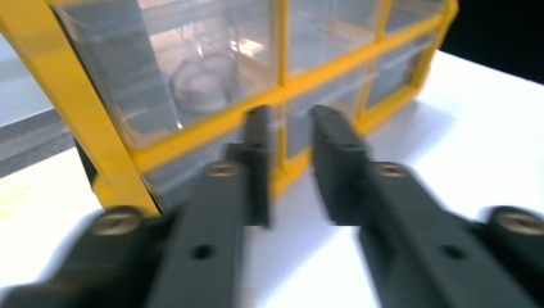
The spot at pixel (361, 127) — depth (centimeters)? 33.0 cm.
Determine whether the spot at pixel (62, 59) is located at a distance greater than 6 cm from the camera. Yep.
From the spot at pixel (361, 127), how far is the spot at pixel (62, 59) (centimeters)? 29.0 cm.
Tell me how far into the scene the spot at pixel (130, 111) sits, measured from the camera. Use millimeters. 145 mm.
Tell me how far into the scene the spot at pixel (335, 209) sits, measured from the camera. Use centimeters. 9.4 cm.
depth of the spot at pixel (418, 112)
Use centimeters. 38.7 cm.
